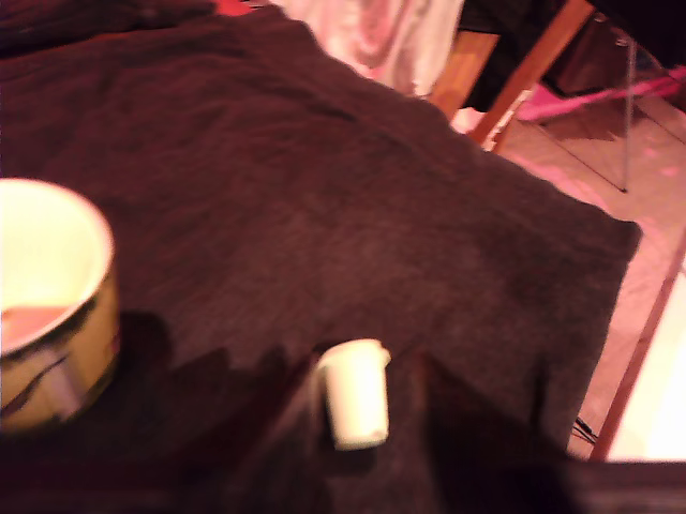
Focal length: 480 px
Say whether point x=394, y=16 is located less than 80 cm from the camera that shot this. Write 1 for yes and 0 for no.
1
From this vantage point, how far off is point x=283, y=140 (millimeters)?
363 mm
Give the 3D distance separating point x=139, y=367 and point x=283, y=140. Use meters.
0.198 m
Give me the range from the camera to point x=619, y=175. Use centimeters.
187.7 cm
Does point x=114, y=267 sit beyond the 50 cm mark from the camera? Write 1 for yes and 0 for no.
0
